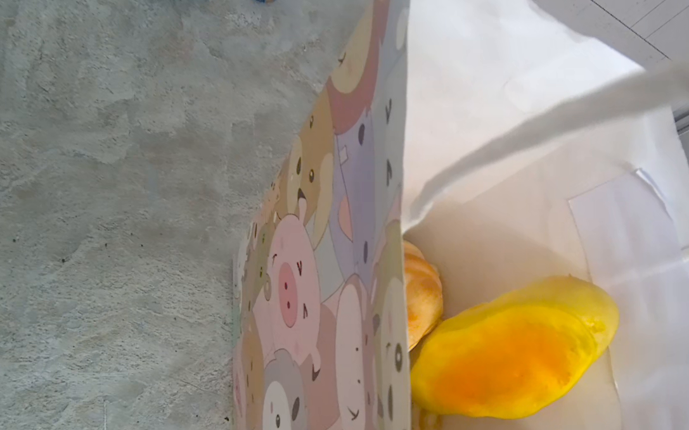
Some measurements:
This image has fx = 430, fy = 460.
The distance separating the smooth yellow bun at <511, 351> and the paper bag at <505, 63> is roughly one hundred seventeen millimetres.
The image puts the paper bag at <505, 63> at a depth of one hundred fifty-nine millimetres.
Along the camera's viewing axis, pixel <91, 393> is two hundred eighty millimetres out.
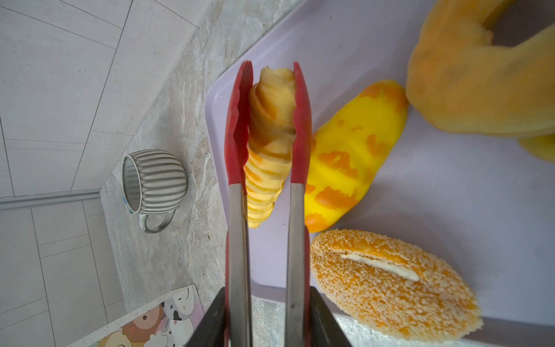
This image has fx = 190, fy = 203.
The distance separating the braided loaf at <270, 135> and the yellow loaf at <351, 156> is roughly sixty-two millimetres.
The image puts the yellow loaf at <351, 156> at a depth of one hundred forty-one millimetres.
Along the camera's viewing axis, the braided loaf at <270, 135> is one hundred twenty-six millimetres out.
